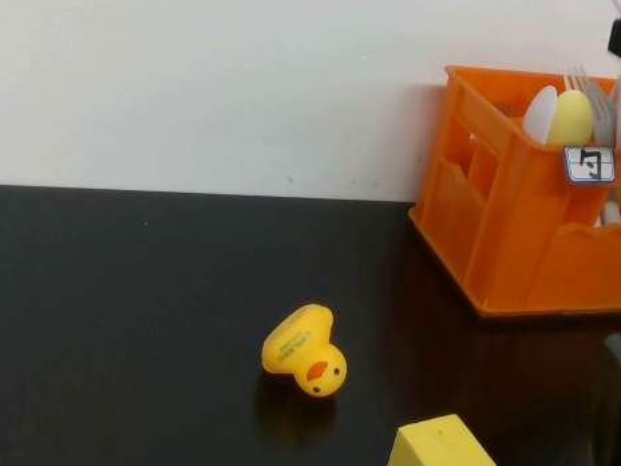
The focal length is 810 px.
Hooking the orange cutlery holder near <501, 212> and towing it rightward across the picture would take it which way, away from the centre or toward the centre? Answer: Away from the centre.
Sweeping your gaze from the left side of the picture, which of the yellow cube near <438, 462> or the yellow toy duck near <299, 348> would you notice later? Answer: The yellow cube.
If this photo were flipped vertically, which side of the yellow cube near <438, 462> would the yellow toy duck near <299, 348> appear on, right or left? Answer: Left.
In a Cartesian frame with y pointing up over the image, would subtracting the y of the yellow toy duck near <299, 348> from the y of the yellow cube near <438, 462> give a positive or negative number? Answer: Negative.
